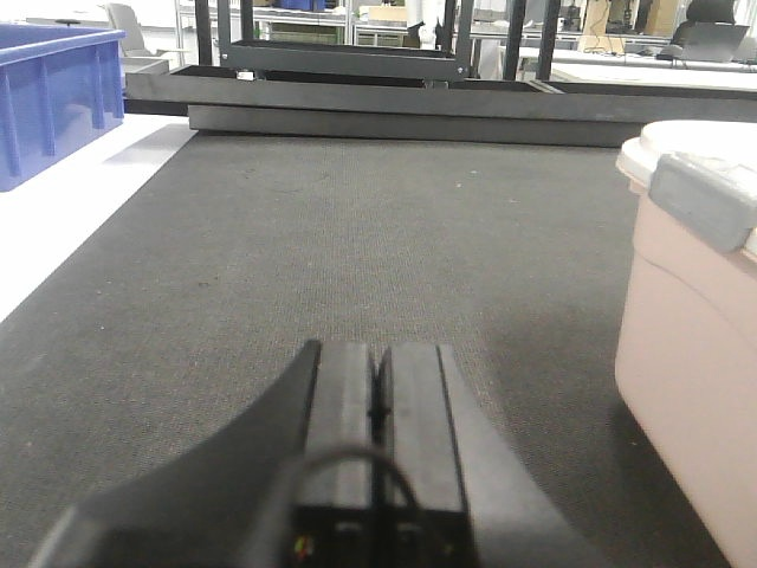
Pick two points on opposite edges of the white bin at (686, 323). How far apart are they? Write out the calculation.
Actual size ~ 18.4 cm
Edges: (686, 121), (686, 494)
Size in the image = 494 - 121 = 373 px
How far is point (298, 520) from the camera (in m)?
0.070
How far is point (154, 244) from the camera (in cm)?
54.4
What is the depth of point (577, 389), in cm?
35.9
